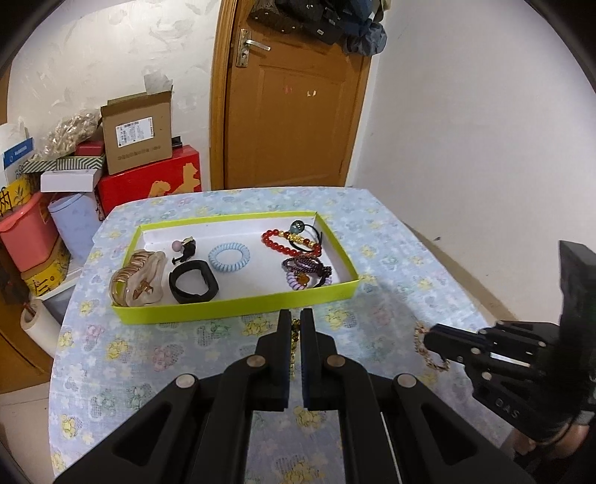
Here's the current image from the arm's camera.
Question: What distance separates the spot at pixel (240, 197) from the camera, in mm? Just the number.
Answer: 432

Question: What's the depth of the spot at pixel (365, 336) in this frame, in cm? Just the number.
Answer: 23.3

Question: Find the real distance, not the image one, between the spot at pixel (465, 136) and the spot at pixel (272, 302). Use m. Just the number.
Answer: 1.226

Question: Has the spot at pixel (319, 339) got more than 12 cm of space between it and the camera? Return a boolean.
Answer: false

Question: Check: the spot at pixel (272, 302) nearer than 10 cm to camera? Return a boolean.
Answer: false

